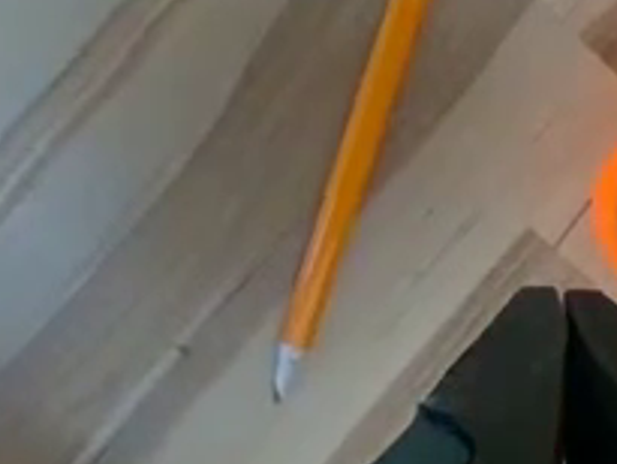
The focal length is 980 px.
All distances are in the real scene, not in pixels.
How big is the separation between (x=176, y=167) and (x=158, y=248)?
1.8cm

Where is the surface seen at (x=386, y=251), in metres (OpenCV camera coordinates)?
(0.018, 0.004, 0.221)

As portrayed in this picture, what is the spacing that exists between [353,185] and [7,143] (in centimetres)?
7.2

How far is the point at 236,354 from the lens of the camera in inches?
8.88

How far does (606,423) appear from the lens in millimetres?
80

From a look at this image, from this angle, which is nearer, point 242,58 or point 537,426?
point 537,426

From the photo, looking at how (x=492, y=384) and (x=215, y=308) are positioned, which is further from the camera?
(x=215, y=308)

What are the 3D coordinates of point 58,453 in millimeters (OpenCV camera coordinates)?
(-53, 48, 229)

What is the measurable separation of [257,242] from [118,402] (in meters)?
0.05

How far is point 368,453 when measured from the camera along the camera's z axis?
23.1 centimetres

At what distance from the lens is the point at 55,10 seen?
211 mm

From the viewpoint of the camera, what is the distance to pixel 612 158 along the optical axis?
0.713ft

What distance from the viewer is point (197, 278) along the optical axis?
0.22 metres

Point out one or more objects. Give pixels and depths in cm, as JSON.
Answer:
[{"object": "yellow pencil", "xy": [404, 10], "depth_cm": 21.1}]

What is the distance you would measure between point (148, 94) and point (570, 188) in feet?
0.31

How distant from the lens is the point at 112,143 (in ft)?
0.71

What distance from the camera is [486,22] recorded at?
0.694 ft
